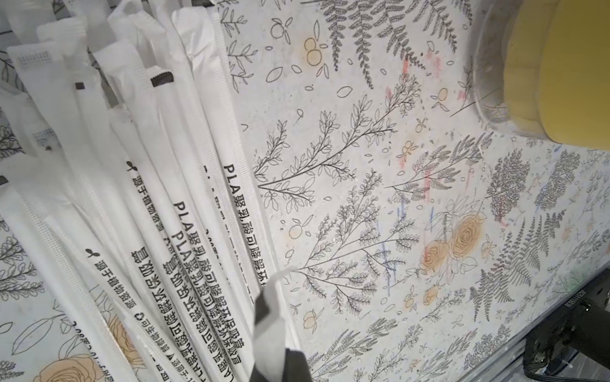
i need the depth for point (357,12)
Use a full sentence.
Point (357,12) lies at roughly 17.3 cm from the camera.
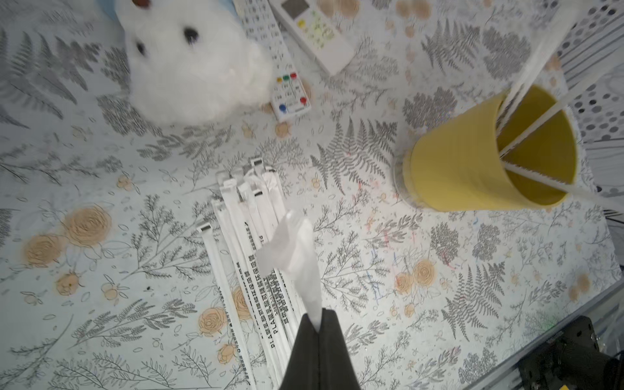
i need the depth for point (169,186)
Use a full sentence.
Point (169,186) lies at roughly 25.3 cm from the camera.
